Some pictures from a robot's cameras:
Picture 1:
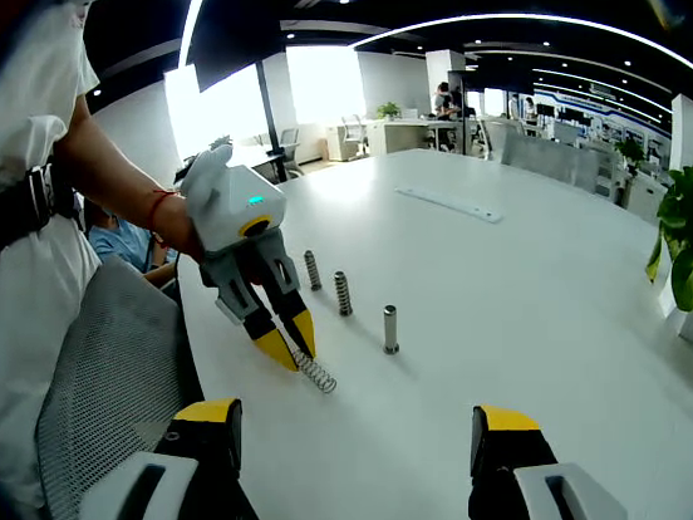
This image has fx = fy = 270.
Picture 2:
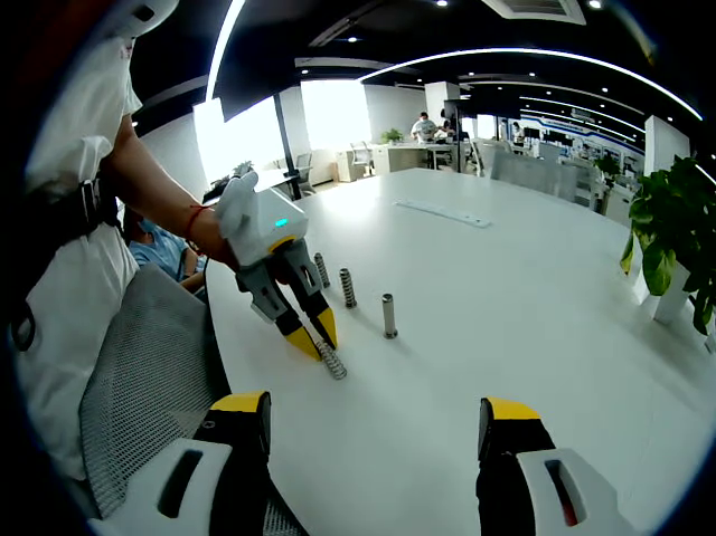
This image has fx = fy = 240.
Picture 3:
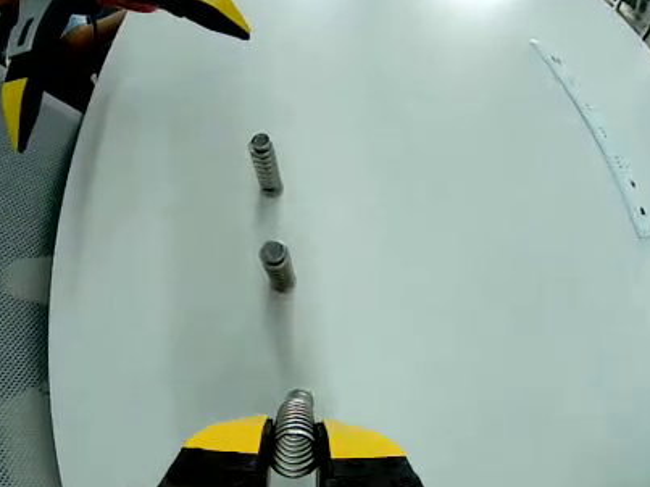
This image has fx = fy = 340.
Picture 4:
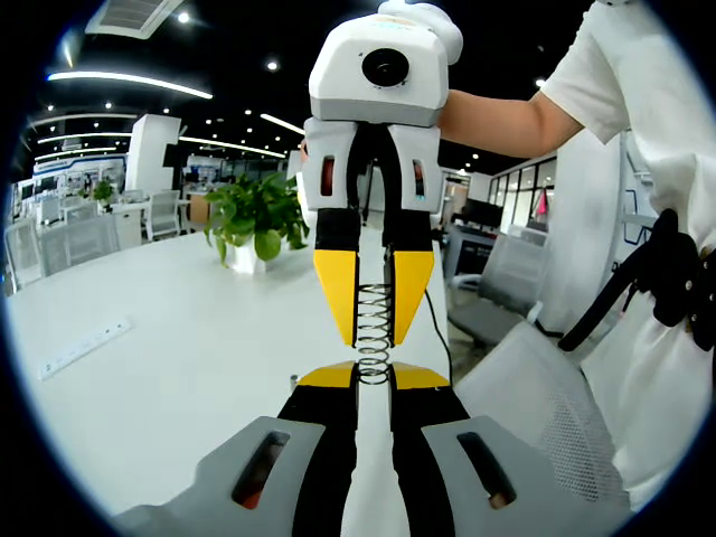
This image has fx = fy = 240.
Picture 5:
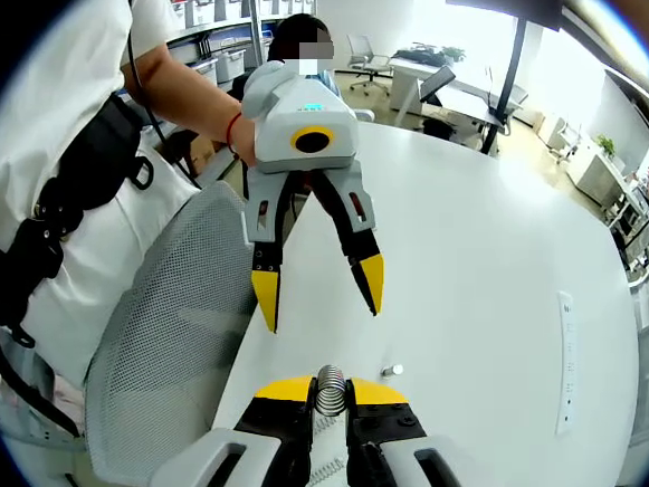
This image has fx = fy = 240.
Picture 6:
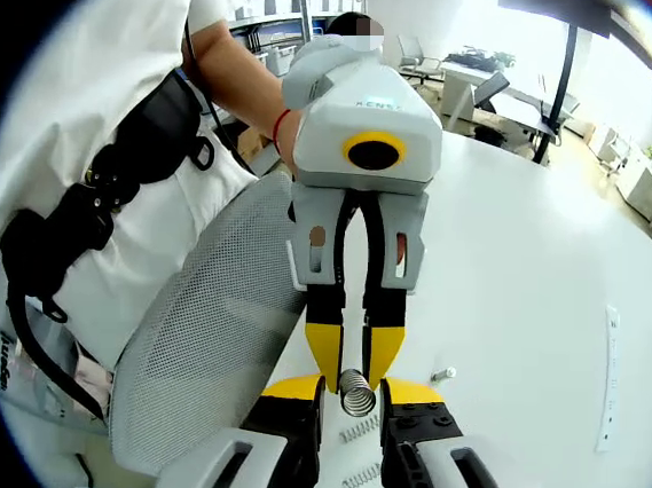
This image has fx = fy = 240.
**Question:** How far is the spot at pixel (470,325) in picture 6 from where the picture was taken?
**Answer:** 28.0 cm

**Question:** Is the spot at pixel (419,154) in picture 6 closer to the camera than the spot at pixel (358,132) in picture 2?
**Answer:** Yes

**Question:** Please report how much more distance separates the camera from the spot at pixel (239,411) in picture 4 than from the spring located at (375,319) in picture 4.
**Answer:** 11.0 cm

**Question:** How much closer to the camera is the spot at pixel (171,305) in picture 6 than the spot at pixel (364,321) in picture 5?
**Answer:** 7.9 cm

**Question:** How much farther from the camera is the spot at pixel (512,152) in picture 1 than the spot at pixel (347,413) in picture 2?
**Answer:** 73.2 cm

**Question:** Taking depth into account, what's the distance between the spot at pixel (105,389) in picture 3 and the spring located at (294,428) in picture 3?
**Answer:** 17.5 cm

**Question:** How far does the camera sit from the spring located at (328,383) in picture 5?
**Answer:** 9.8 cm

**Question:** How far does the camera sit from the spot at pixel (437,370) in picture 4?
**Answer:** 37.6 cm

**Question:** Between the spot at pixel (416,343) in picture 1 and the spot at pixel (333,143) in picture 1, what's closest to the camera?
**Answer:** The spot at pixel (416,343) in picture 1

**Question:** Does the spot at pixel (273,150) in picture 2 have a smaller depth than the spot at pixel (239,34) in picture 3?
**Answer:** No

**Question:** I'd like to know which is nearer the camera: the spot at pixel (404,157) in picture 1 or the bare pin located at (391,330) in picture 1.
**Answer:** The bare pin located at (391,330) in picture 1

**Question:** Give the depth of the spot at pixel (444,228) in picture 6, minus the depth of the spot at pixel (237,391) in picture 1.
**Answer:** 14.6 cm

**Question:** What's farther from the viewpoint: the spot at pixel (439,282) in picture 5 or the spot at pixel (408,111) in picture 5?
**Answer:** The spot at pixel (408,111) in picture 5

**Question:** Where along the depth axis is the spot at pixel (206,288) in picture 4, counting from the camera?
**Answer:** 50.7 cm

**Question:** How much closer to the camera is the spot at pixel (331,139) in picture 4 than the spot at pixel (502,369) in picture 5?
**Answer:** 12.9 cm

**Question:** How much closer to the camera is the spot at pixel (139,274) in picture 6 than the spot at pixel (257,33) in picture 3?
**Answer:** 17.0 cm

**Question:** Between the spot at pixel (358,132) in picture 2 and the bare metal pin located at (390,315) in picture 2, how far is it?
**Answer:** 546.2 cm

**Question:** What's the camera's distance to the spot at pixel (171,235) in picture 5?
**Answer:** 25.0 cm

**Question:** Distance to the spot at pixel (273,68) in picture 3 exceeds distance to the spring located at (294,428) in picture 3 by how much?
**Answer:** 20.3 cm

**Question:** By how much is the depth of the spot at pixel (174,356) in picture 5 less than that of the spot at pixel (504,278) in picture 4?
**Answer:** 120.0 cm

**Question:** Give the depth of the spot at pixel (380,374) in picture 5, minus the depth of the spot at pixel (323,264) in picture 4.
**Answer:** 15.3 cm

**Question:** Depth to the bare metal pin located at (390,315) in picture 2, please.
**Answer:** 25.9 cm

